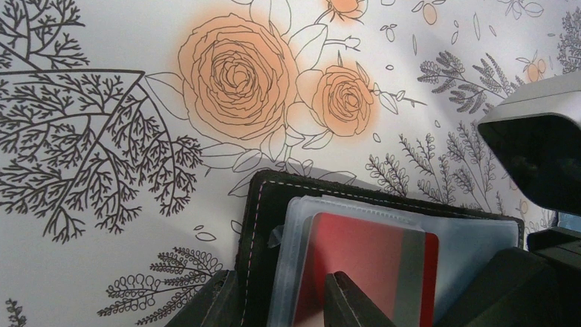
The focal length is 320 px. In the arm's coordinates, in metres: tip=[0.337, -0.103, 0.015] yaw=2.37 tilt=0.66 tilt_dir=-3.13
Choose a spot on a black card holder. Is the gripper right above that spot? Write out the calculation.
Black card holder: pixel (276, 186)
Going straight down, the gripper lands at: (282, 289)
Error right in the image ≈ 0.003 m
Error up in the image ≈ 0.030 m
Image right, in the arm's axes = (cos(yaw), sin(yaw)) = (cos(2.37), sin(2.37)) = (-0.717, 0.697)
Image up, in the arm's axes = (-sin(yaw), cos(yaw)) = (-0.697, -0.717)
Move = error right · image right + error up · image up = 0.003 · (-0.717, 0.697) + 0.030 · (-0.697, -0.717) = (-0.023, -0.019) m
Target = tip + move = (0.337, -0.103) + (-0.023, -0.019) = (0.314, -0.122) m
Distance to move = √((-0.023)² + (-0.019)²) = 0.030 m
Lined up (within 0.02 m)? 0.030 ≥ 0.02, so no
